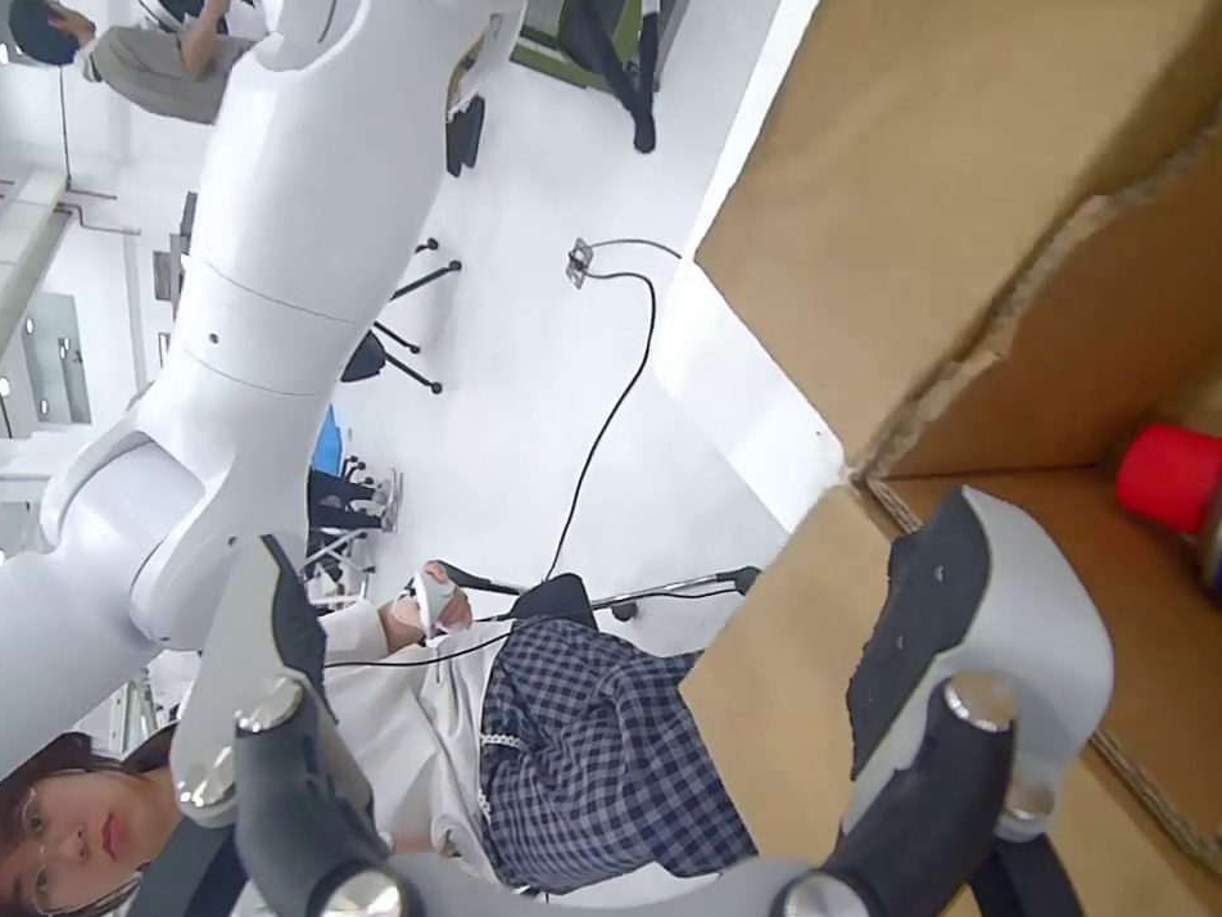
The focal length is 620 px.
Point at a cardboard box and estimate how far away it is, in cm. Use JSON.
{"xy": [1096, 154], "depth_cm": 12.3}
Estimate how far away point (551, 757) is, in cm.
73.4
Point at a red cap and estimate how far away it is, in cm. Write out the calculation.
Pixel: (1171, 469)
Opposite edges: (1152, 519), (1192, 431)
Size in the image = sqrt((1192 - 1152)^2 + (519 - 431)^2) = 97 px
True size: about 3.2 cm
Depth = focal length * true size / size in the image = 620 * 3.2 / 97 = 20.5 cm
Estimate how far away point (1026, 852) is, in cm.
7.4
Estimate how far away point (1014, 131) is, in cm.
13.4
